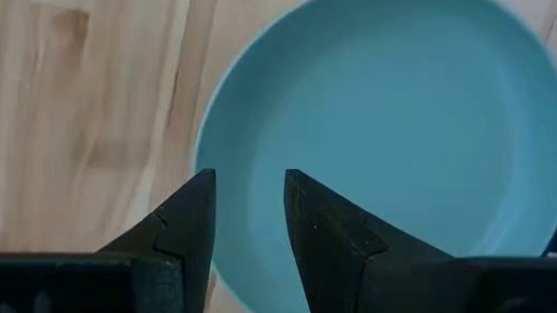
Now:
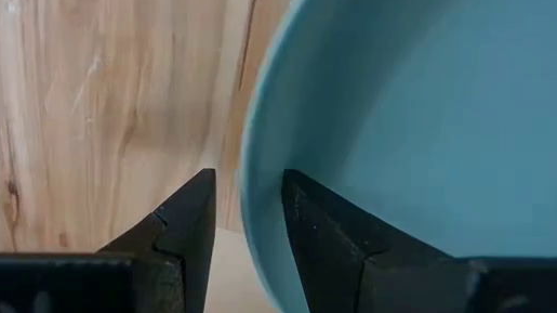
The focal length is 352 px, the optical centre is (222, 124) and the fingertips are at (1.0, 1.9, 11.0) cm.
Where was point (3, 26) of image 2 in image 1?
[5, 89]
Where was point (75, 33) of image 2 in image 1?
[60, 93]
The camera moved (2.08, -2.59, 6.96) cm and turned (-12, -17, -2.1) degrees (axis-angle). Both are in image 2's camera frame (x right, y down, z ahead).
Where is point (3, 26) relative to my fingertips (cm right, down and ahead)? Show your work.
Same point in image 1: (5, 89)
Lens distortion: small
Corrected for the turn = (5, 89) rotated by (12, 17, 2.1) degrees = (127, 15)
Shift in x = 127 - 3 = 124 px
Pixels from centre = 127 - 222 = -95 px
Depth = (focal length · move right - pixels from centre · move ahead) / shift = (352 · 2.08 - (-95) · 6.96) / 124 = (732.16 - (-661.2)) / 124 = 1393.36 / 124 = 11.2 cm
Right of the camera = (x - centre x) · depth / focal length = (3 - 222) · 11.2 / 352 = -7.0 cm
Down from the camera = (y - centre y) · depth / focal length = (26 - 124) · 11.2 / 352 = -3.1 cm
Offset = (right, down, depth) - fingertips = (-7.0, -3.1, 11.2) - (1.0, 1.9, 11.0) = (-8.0, -5.0, 0.2) cm
Between the fingers? no
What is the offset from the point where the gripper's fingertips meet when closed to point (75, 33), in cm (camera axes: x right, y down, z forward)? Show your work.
Same point in image 1: (60, 93)
Lens distortion: small
Corrected for the turn = (60, 93) rotated by (12, 17, 2.1) degrees = (173, 18)
Shift in x = 173 - 75 = 98 px
Pixels from centre = 173 - 222 = -49 px
Depth = (focal length · move right - pixels from centre · move ahead) / shift = (352 · 2.08 - (-49) · 6.96) / 98 = (732.16 - (-341.04)) / 98 = 1073.2 / 98 = 11.0 cm
Right of the camera = (x - centre x) · depth / focal length = (75 - 222) · 11.0 / 352 = -4.6 cm
Down from the camera = (y - centre y) · depth / focal length = (33 - 124) · 11.0 / 352 = -2.8 cm
Offset = (right, down, depth) - fingertips = (-4.6, -2.8, 11.0) - (1.0, 1.9, 11.0) = (-5.6, -4.7, 0.0) cm
Between the fingers? no
